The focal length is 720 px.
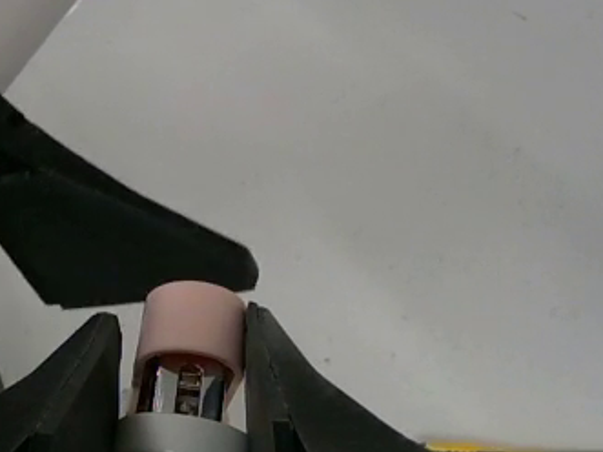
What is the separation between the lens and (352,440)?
0.269 ft

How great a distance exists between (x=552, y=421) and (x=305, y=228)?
17.3cm

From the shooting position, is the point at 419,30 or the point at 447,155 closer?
the point at 447,155

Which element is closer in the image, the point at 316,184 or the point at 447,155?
the point at 447,155

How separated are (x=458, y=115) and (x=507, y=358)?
0.14 meters

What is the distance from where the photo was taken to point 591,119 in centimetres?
37.0

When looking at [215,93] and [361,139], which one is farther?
[215,93]

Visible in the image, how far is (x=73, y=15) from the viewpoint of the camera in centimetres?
66.2

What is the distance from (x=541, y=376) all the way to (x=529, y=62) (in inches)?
6.49

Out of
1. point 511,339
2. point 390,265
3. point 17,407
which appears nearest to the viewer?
point 17,407

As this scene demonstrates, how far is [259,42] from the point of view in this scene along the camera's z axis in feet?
1.68

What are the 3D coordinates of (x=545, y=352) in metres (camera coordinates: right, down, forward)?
(0.110, 0.058, 0.342)

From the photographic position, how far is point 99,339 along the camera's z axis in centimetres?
11.9

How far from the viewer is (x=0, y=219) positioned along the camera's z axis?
21.1 centimetres

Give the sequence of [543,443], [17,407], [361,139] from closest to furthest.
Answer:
[17,407], [543,443], [361,139]

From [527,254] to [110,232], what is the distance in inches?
8.87

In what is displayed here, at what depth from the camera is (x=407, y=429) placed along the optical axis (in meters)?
0.36

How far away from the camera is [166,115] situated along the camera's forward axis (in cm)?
54.0

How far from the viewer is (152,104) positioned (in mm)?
552

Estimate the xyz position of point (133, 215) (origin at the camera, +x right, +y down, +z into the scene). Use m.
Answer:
(-0.048, -0.003, 0.203)

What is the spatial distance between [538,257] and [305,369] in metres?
0.27

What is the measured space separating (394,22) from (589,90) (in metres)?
0.13

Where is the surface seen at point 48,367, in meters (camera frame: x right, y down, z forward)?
(-0.038, 0.021, 0.105)
